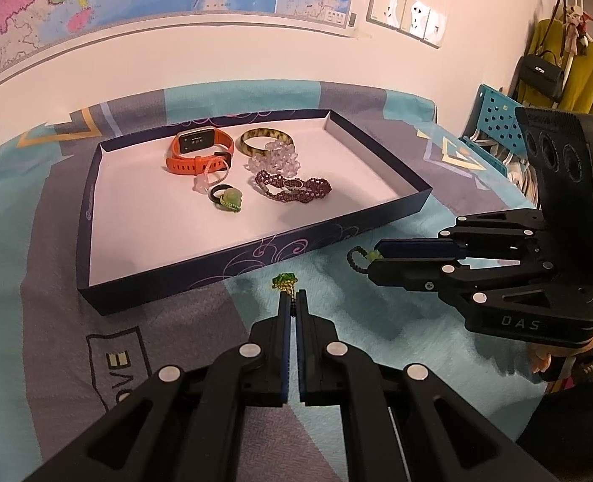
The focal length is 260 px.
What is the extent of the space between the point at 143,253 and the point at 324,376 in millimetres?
152

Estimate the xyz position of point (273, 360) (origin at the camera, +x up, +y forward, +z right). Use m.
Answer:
(-0.039, 0.078, -0.007)

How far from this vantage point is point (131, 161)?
226mm

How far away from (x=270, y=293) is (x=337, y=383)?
0.323 ft

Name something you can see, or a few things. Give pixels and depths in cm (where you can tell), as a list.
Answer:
- dark blue tray [246,251]: 15.2 cm
- clear bead bracelet [275,158]
- purple beaded bracelet [292,188]
- tortoiseshell bangle [264,141]
- green-stone ring [227,199]
- orange watch [199,149]: 25.7 cm

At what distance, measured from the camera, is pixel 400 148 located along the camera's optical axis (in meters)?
0.346

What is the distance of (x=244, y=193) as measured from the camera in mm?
221

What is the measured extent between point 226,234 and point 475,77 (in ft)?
2.914

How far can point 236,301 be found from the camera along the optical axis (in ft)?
0.513

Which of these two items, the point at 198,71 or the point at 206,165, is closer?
the point at 206,165

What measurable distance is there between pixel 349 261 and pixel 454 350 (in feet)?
0.350

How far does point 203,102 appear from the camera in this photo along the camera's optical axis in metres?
0.310

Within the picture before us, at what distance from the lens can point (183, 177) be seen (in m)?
0.222

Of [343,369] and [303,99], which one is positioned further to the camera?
[303,99]

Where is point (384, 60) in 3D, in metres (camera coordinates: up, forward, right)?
(0.360, 0.409, 0.181)

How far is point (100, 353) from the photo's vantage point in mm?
110

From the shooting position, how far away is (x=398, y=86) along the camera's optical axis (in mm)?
472

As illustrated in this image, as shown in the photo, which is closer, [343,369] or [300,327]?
[343,369]
